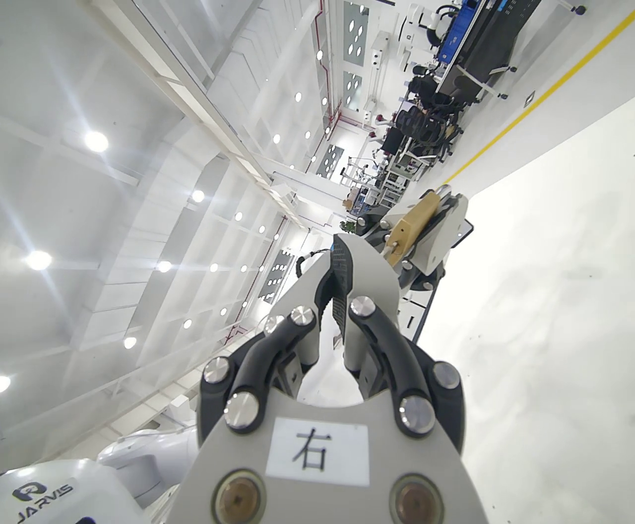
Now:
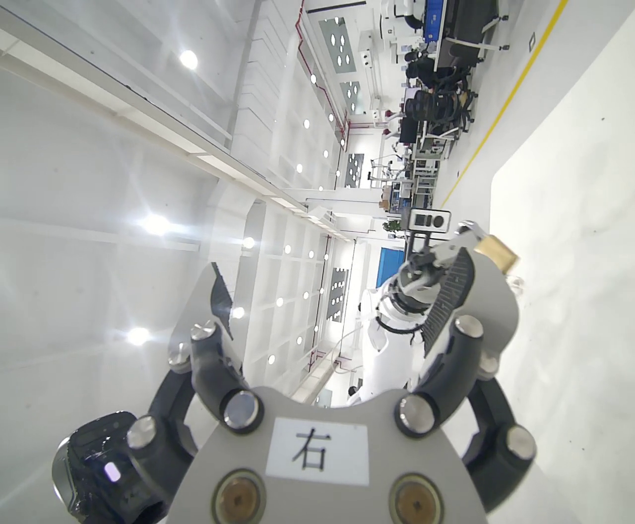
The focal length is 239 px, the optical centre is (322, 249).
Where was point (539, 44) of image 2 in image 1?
[534, 103]
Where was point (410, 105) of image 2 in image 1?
[402, 117]
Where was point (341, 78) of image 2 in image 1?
[346, 67]
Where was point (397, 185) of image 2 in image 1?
[364, 190]
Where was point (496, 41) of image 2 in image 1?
[497, 87]
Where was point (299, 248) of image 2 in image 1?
[251, 220]
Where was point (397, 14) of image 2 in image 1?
[421, 23]
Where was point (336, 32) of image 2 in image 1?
[356, 20]
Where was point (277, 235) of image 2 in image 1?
[231, 199]
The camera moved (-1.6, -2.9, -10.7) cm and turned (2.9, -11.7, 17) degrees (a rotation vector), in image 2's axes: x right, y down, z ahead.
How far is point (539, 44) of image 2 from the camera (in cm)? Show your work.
Match in image 1: (534, 103)
Lens distortion: too large to triangulate
Estimated depth: about 174.9 cm
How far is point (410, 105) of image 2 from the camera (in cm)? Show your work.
Match in image 1: (402, 117)
Lens distortion: small
With the camera's turn undone = (402, 117) rotated by (-2.9, 11.7, -17) degrees = (413, 98)
Shift in y = 98 - 105 = -7 px, too small to triangulate
Estimated depth: about 448.6 cm
